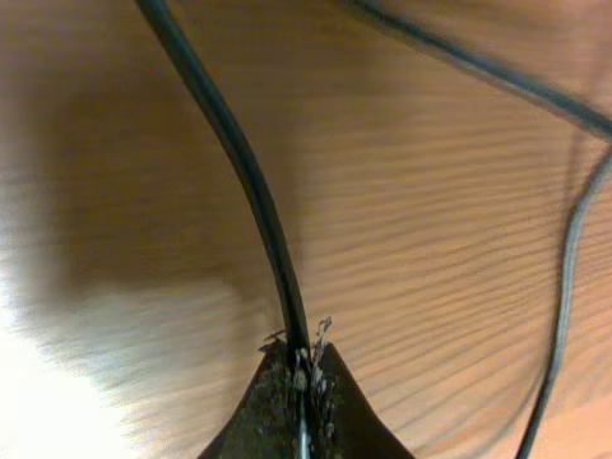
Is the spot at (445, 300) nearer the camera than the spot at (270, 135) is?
No.
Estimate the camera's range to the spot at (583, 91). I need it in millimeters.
159 mm.
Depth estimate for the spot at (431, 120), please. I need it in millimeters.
128 mm.
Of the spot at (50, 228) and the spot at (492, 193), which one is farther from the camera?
The spot at (492, 193).
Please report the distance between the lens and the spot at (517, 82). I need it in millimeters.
141 mm.
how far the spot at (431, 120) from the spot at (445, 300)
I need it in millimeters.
66 mm.
